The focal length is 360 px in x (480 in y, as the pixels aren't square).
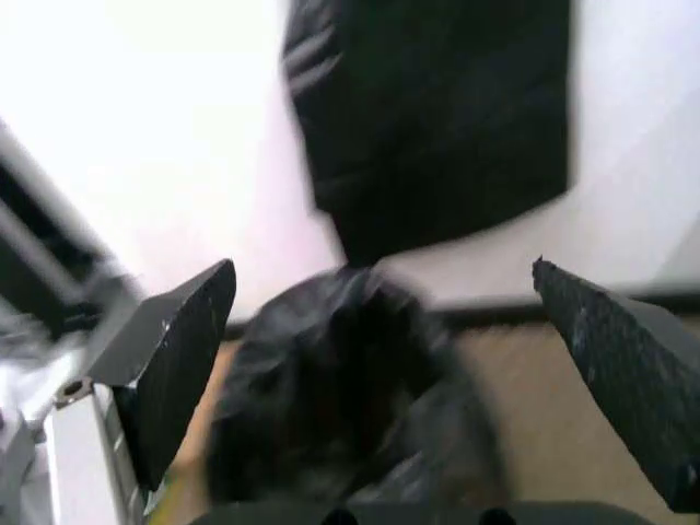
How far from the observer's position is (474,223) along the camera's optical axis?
49.2cm

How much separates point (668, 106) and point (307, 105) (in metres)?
0.423

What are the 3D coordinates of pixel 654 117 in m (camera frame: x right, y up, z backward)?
(0.367, 0.132, -0.416)

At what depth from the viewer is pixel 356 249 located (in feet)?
1.731

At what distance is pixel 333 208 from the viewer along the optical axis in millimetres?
496

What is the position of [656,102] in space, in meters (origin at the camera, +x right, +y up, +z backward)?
(0.361, 0.142, -0.407)

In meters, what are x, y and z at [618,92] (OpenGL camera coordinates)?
(0.320, 0.153, -0.412)

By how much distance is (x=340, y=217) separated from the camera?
1.640ft

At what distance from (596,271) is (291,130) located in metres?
0.502

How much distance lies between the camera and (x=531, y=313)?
59.9cm

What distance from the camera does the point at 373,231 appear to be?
1.653 ft

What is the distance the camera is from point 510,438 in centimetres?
50.9

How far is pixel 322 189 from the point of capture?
1.603ft

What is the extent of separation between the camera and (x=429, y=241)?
50.7 cm
